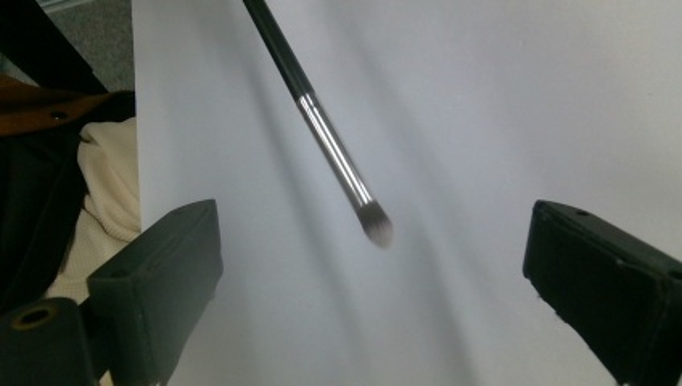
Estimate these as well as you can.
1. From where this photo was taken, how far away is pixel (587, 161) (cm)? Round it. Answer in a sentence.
From where the picture was taken, pixel (587, 161) is about 17 cm away.
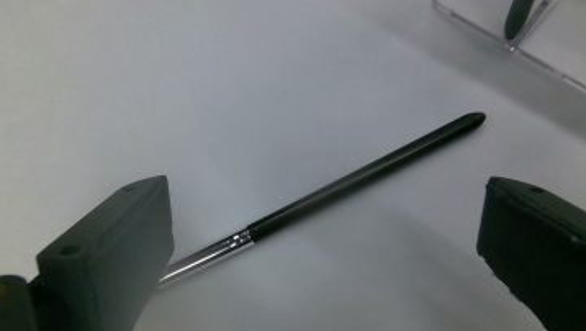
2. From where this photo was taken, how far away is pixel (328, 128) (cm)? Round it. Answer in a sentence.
From where the picture was taken, pixel (328, 128) is about 15 cm away.
